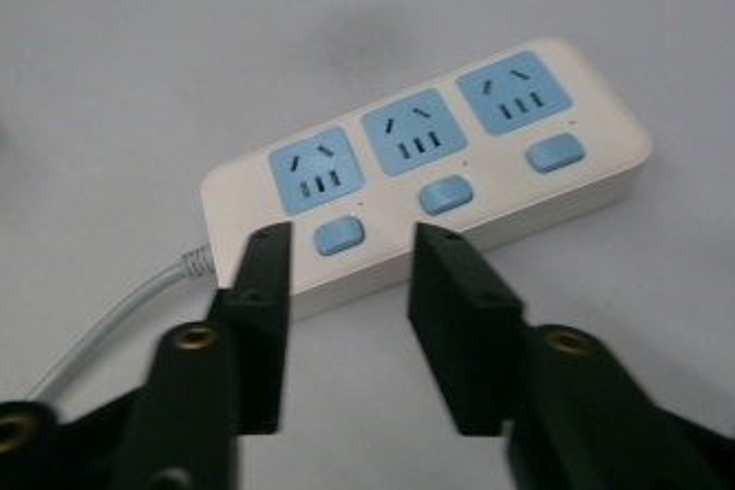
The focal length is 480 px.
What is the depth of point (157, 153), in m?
0.266
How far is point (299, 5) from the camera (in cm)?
29.0
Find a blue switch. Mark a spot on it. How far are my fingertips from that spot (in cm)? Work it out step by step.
Where the fingertips would meet: at (341, 252), depth ≈ 11.2 cm
Blue switch: at (338, 235), depth ≈ 17.9 cm
Ahead = object depth - fingertip depth = 17.9 - 11.2 = 6.7 cm
Right of the fingertips ≈ 0.4 cm
Down from the fingertips ≈ -0.3 cm
Total distance = √(ahead² + right² + down²) = √(6.7² + 0.4² + (-0.3)²) = 6.7 cm
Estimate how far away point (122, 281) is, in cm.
23.4
